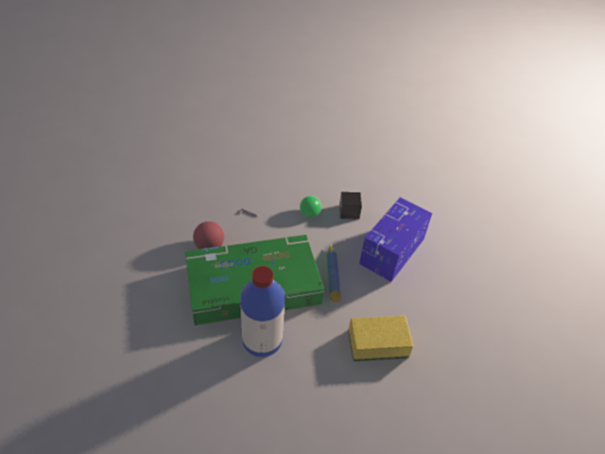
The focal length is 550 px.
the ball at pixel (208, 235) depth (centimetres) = 98.3
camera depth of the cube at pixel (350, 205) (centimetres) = 107.2
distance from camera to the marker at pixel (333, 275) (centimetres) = 97.9
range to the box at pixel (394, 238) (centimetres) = 97.0
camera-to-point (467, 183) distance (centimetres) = 119.4
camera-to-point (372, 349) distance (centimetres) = 86.5
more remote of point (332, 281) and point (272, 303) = point (332, 281)
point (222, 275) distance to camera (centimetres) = 93.3
